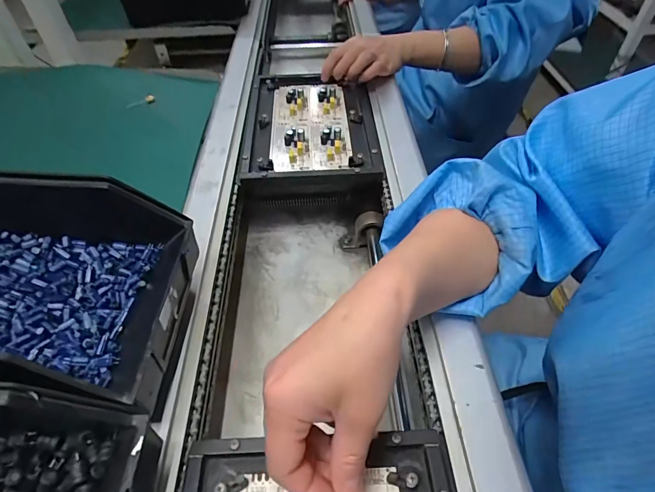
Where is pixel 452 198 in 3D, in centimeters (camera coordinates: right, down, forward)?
(10.4, -4.0, 32.4)

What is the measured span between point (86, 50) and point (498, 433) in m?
0.908

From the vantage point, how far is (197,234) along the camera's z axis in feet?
1.279

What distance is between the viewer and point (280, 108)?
56.8cm

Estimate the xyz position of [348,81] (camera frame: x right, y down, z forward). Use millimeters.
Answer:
(32, -250, 591)

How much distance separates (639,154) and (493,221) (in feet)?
0.316

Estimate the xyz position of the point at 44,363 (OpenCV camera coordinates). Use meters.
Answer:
(-0.195, 0.081, 0.269)

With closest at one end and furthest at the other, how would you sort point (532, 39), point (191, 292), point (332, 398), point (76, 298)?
point (332, 398) < point (76, 298) < point (191, 292) < point (532, 39)

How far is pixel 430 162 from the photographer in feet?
2.979

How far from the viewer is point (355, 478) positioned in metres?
0.217

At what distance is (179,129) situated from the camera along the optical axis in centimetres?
55.5

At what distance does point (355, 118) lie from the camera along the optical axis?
54.3cm

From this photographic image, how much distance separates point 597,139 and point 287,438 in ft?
0.921

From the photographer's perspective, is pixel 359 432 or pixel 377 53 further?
pixel 377 53

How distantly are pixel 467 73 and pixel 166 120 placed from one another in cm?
50.1

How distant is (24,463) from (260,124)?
1.418 ft

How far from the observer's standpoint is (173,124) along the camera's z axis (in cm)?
55.5

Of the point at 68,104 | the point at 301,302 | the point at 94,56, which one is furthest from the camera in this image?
the point at 94,56

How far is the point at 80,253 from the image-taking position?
1.070 feet

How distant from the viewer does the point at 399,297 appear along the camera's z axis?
23.0 cm

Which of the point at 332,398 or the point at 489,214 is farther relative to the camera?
the point at 489,214

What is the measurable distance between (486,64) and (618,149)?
481mm

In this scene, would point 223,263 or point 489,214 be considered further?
point 223,263
